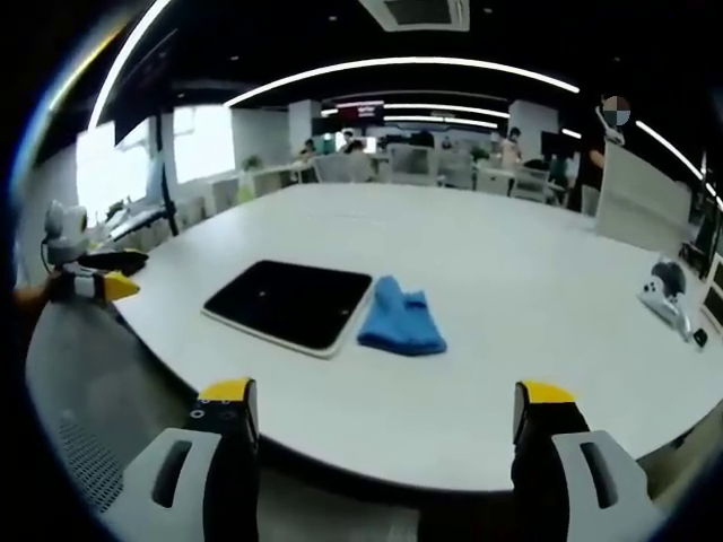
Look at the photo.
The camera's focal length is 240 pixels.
> Distance of the point at column 211, row 342 from the lens?
23.9 centimetres.
> Say the depth of the point at column 409, row 92.
443.4 centimetres.
> Looking at this photo, what's the depth of the point at column 482, row 224?
60.7 centimetres.
